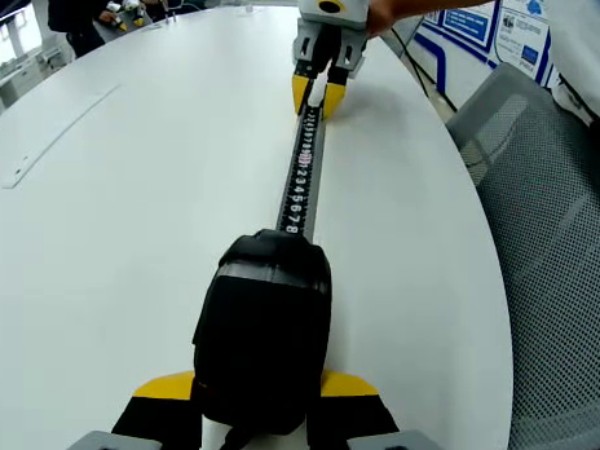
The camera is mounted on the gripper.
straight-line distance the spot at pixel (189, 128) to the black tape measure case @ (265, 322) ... 28.3 cm
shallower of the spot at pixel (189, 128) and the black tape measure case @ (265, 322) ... the black tape measure case @ (265, 322)
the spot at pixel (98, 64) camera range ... 55.6 cm
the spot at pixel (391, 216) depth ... 22.7 cm
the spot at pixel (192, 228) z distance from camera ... 20.0 cm
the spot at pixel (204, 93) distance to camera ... 35.4 cm
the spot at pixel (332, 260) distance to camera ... 19.4 cm
